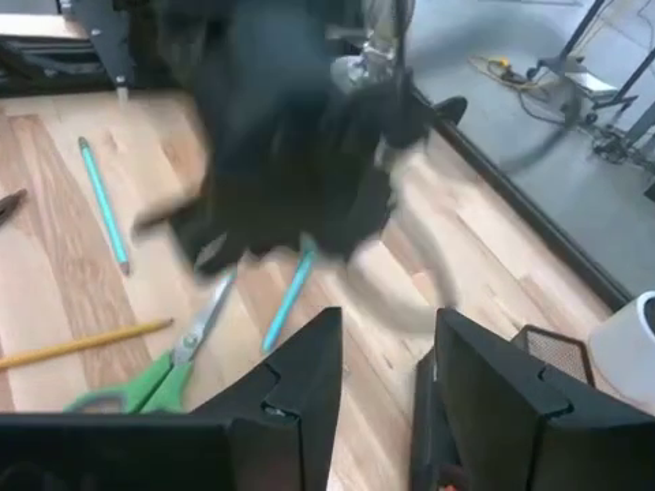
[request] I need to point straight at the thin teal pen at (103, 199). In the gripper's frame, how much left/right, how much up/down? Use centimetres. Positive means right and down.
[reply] [-25, 5]
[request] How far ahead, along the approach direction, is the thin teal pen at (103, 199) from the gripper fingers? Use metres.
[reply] 0.32
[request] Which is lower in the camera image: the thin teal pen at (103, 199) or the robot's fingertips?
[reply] the robot's fingertips
